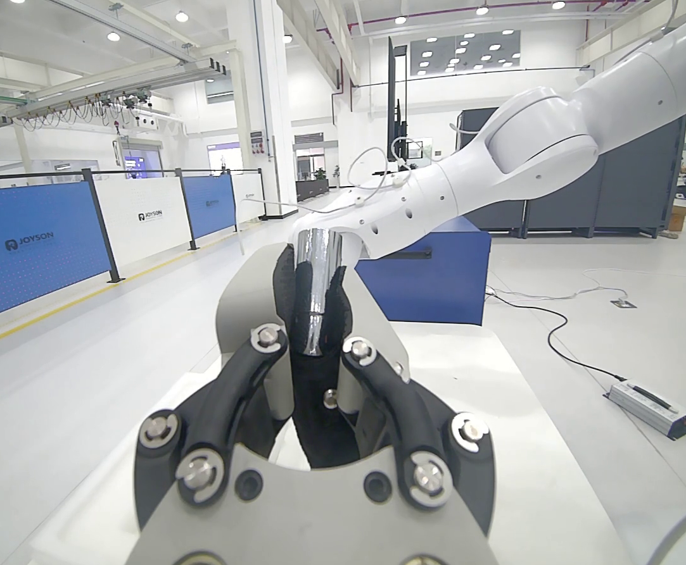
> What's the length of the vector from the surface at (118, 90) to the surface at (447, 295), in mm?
I'd say 7597 millimeters.
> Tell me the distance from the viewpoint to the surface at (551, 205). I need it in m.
3.933 meters from the camera.
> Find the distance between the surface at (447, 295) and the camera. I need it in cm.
It's 79.7 centimeters away.
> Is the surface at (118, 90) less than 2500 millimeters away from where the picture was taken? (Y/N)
N
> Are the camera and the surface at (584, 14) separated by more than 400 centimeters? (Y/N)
Y
